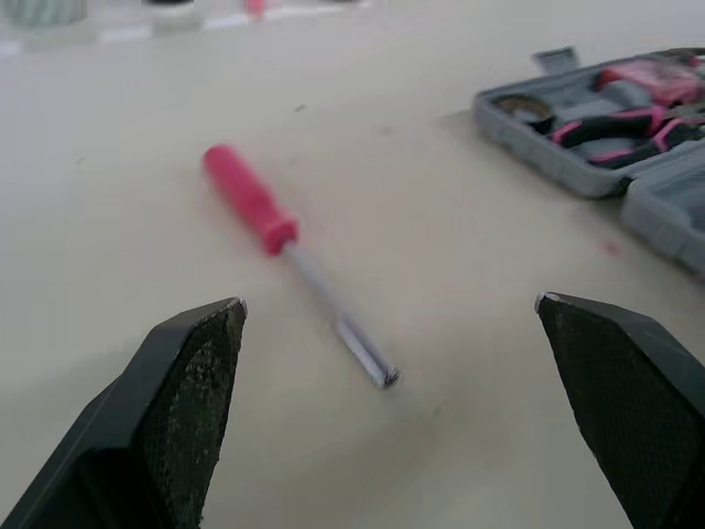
Query: From this vantage point, how far off is the surface at (294, 207)?
Result: Depth: 22.4 cm.
Query: What is the true 3D distance from the surface at (596, 405) to the surface at (126, 381)?
Result: roughly 8.0 cm
Query: Say which is nearer to the lens: the surface at (126, 381) or the surface at (562, 65).
Result: The surface at (126, 381) is in front.
Query: Can you tell how far the surface at (596, 405) is from the camera?
Result: Around 8.0 cm.
Query: From the surface at (562, 65), how far is the surface at (628, 71)?
Result: That's roughly 5.1 cm.
